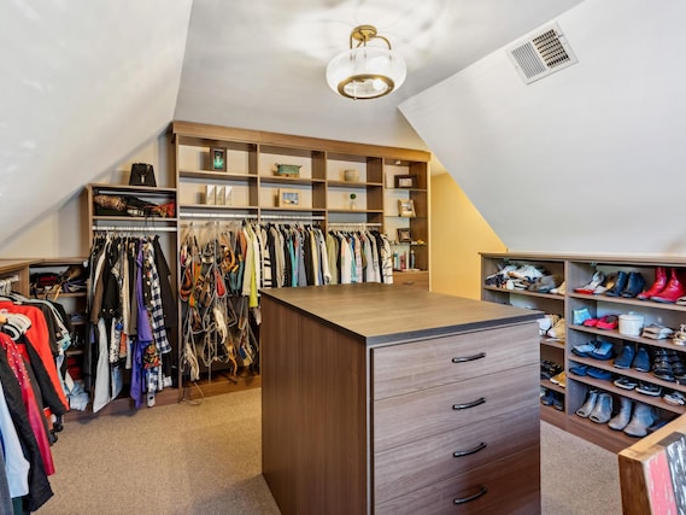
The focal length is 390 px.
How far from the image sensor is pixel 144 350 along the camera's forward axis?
2949 mm

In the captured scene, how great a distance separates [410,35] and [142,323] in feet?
8.56

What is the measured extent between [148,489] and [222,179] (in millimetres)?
2587

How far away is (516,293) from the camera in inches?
129

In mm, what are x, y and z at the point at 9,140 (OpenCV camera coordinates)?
(-1119, -392, 1300)

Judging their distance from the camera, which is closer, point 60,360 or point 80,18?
point 80,18

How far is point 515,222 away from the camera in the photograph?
316 cm

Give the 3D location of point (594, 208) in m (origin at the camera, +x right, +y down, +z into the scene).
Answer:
(1.65, -0.32, 2.57)

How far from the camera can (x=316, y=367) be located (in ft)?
4.86

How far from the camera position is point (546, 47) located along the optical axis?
2.03 meters

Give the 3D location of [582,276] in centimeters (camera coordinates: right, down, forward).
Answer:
(172, 14, 281)

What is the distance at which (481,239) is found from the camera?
200 inches

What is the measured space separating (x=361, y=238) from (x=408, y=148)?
45.6 inches

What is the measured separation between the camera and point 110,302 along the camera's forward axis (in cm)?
279

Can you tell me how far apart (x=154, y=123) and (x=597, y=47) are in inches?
112

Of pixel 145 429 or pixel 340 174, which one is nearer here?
pixel 145 429

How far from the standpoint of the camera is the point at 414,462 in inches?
49.1

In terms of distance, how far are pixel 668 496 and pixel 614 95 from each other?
2010 millimetres

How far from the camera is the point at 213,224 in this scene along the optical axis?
3676 millimetres

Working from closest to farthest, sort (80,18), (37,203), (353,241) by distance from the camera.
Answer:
(80,18), (37,203), (353,241)

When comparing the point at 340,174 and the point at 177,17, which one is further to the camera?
the point at 340,174

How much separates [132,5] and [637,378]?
3.14m

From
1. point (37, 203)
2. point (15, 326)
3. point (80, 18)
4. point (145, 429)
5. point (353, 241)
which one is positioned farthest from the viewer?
point (353, 241)
